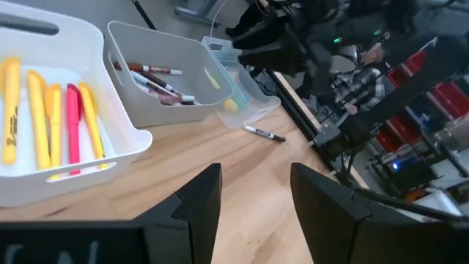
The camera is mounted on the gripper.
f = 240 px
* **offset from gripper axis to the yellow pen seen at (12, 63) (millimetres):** left: 275, then up: 39
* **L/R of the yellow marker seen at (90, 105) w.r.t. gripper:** left
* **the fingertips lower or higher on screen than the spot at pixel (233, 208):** higher
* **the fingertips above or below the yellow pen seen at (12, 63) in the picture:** below
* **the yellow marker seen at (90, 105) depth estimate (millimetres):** 306
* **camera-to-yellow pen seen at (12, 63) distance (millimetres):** 277
